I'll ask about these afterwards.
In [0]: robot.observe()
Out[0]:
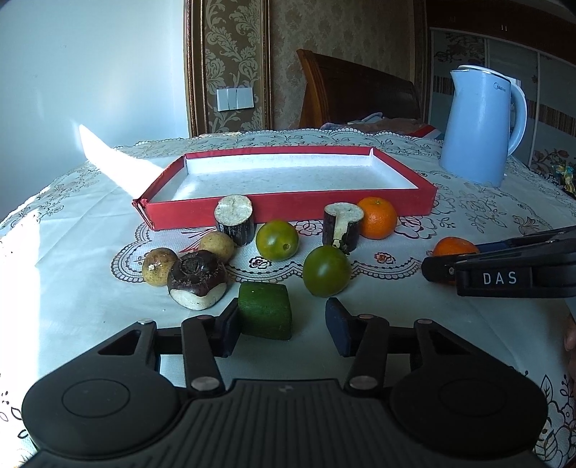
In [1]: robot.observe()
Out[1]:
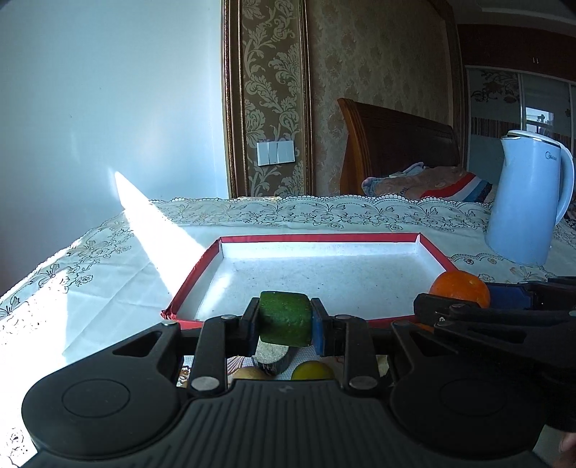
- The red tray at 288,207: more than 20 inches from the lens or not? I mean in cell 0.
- no
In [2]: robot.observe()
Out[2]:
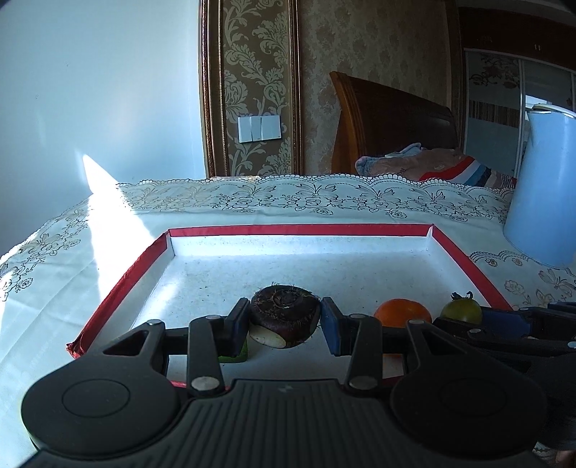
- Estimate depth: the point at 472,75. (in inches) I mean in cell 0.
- Approximately 13.1 inches.
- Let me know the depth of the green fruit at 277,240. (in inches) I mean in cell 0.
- The camera is 8.0 inches from the green fruit at 277,240.
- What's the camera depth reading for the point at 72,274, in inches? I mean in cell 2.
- Estimated at 10.2 inches.
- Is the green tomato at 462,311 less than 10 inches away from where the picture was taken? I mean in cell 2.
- yes
